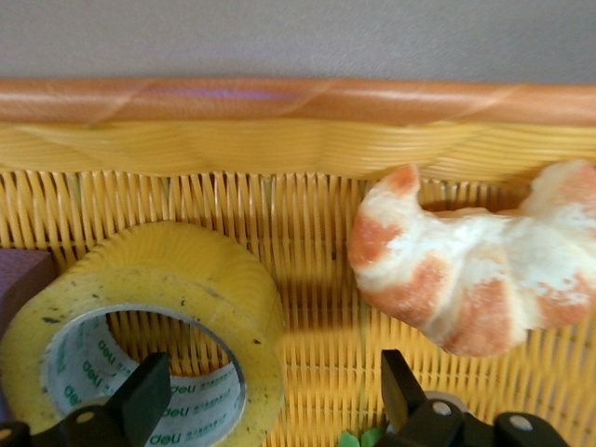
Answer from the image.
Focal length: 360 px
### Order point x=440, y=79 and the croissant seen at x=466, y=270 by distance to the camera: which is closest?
the croissant seen at x=466, y=270

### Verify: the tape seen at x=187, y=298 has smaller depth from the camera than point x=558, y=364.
yep

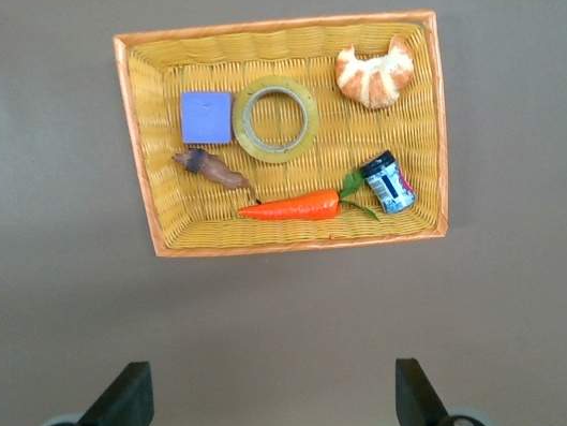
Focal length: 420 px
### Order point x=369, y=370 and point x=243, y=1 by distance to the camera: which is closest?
point x=243, y=1

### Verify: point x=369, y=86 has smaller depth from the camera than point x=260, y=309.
yep

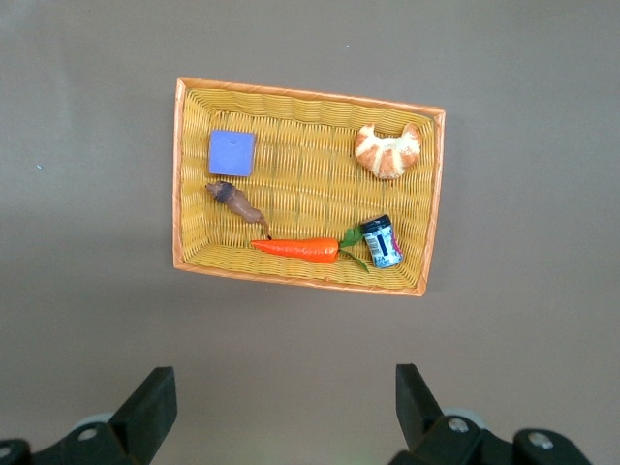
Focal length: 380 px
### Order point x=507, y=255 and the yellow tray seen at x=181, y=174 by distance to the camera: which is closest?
the yellow tray seen at x=181, y=174

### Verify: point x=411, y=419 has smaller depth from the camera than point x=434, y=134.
yep

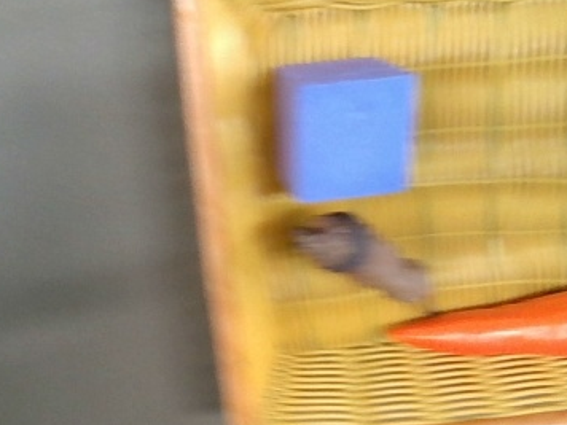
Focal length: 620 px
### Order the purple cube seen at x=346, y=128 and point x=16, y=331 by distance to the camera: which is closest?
the purple cube seen at x=346, y=128

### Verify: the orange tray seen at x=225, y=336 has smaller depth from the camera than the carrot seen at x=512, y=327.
yep

